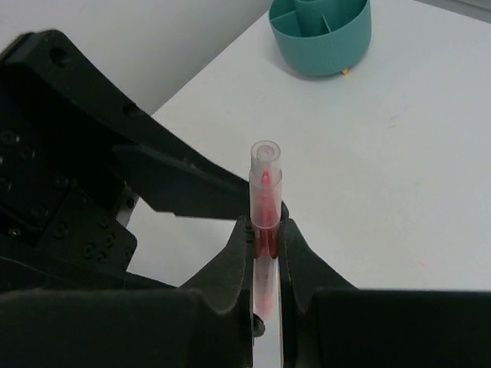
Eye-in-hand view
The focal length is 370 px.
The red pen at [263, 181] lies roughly 3.5 centimeters from the fingertips.
